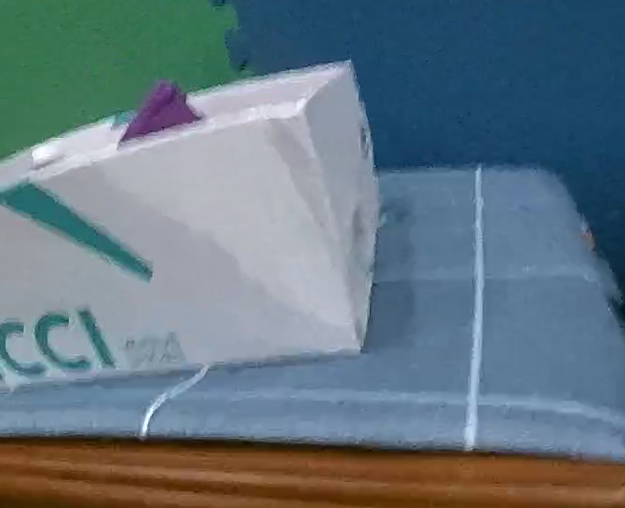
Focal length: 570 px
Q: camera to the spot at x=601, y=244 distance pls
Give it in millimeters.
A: Approximately 525 mm.
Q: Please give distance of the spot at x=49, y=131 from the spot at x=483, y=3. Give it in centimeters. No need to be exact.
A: Approximately 55 cm.
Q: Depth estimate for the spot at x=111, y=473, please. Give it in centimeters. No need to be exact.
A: Maybe 22 cm.
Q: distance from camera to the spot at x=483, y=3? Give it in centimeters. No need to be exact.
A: That's 48 cm.
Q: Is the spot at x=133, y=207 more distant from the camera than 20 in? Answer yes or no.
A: no
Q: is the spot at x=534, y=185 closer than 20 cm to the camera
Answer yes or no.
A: no
